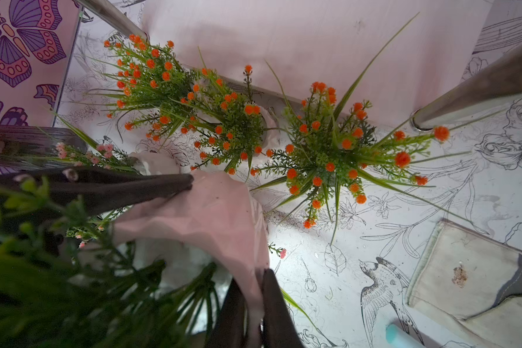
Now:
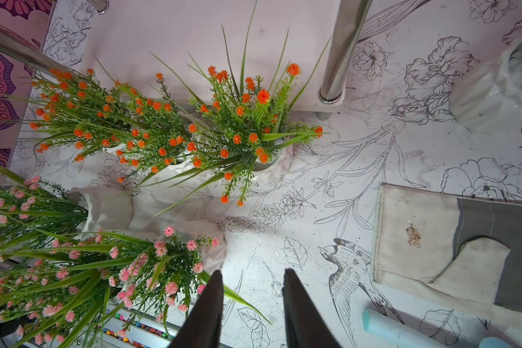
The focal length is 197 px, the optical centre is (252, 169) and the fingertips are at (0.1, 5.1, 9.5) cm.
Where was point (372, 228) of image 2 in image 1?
[418, 258]
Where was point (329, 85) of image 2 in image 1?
[431, 117]
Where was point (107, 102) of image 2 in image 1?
[192, 90]
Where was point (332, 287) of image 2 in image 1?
[363, 297]
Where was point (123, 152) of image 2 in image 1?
[201, 144]
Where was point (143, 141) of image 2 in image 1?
[228, 143]
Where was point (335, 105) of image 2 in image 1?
[425, 133]
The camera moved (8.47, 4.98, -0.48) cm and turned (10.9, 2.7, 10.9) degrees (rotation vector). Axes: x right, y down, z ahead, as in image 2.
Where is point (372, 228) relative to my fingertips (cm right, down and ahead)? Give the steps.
Match in image 1: (418, 258)
Lens distortion: small
Without the rotation = (418, 258) rotated by (-10.9, -2.7, -10.9) degrees = (435, 267)
Parallax in x = 435 − 372 = 63 px
Pixels from centre = 435 − 252 = 183 px
Depth = (focal length × move right − pixels from centre × move ahead) ÷ parallax = (197 × 8.47 − 183 × (-0.48)) ÷ 63 = (1668.59 − (-87.84)) ÷ 63 = 1756.43 ÷ 63 = 27.9 cm
Right of the camera ≈ 17.1 cm
Down from the camera ≈ 7.8 cm
From the fingertips = (right, down, depth) − fingertips = (17.1, 7.8, 27.9) − (0.1, 5.1, 9.5) = (17.0, 2.7, 18.4) cm
Is that point where the fingertips would close? no
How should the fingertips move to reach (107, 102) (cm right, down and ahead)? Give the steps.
Match in image 1: (192, 90)
Lens distortion: small
Without the rotation = (192, 90) rotated by (-10.9, -2.7, -10.9) degrees = (175, 143)
Parallax in x = 175 − 107 = 68 px
Pixels from centre = 175 − 252 = -77 px
Depth = (focal length × move right − pixels from centre × move ahead) ÷ parallax = (197 × 8.47 − (-77) × (-0.48)) ÷ 68 = (1668.59 − 36.96) ÷ 68 = 1631.63 ÷ 68 = 24.0 cm
Right of the camera ≈ -17.7 cm
Down from the camera ≈ -7.7 cm
From the fingertips = (right, down, depth) − fingertips = (-17.7, -7.7, 24.0) − (0.1, 5.1, 9.5) = (-17.8, -12.8, 14.5) cm
Is that point where the fingertips would close? no
